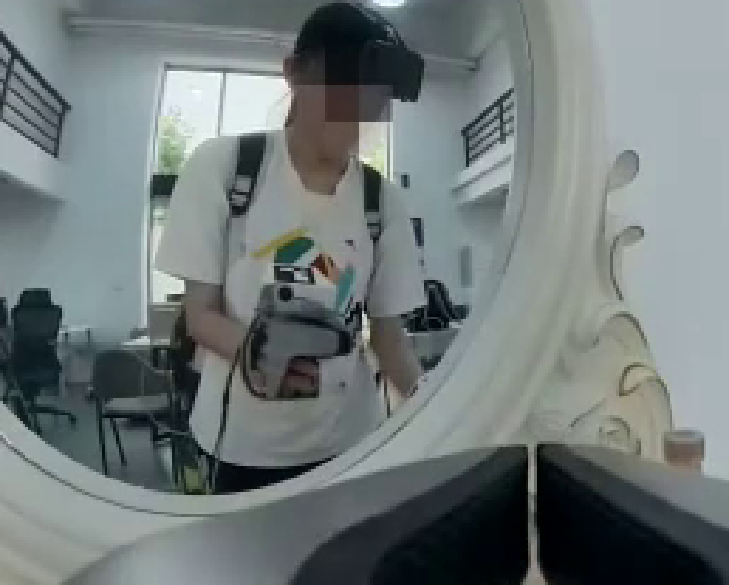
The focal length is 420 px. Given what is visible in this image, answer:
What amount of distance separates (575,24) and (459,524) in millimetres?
339

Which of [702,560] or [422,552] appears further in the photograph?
[422,552]

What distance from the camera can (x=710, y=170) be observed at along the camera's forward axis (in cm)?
33.5

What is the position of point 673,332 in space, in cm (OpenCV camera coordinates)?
(26.0, 4.3, 30.2)

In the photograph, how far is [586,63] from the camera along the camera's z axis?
261 millimetres

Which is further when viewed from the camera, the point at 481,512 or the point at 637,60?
the point at 637,60

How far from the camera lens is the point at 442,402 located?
0.836 ft

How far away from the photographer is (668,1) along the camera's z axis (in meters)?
0.331

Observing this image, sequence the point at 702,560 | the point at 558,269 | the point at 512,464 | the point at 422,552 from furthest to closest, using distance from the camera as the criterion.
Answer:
the point at 558,269 → the point at 512,464 → the point at 422,552 → the point at 702,560

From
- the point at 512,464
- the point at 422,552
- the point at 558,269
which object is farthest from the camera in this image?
the point at 558,269

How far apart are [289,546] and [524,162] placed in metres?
0.280

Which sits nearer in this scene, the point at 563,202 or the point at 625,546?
the point at 625,546

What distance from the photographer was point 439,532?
7.5cm

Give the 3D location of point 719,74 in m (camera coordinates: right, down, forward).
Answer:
(0.426, -0.274, 0.360)

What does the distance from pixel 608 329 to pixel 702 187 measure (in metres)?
0.218

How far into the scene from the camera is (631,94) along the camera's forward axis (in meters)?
0.296

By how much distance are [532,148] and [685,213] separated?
0.183 metres

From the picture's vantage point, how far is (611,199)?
0.278m

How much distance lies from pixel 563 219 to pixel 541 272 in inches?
1.64

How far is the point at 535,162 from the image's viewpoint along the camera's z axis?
273 millimetres

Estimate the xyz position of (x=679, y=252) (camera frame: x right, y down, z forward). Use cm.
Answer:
(27.6, -3.0, 30.7)

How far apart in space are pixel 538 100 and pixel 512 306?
157 mm

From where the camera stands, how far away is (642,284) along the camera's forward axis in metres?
0.288
